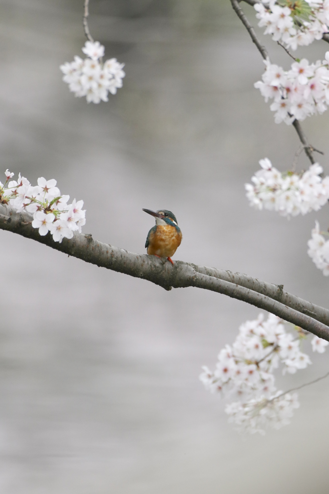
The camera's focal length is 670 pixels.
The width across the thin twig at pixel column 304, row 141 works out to 7 mm.
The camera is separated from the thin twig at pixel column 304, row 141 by 873 mm.
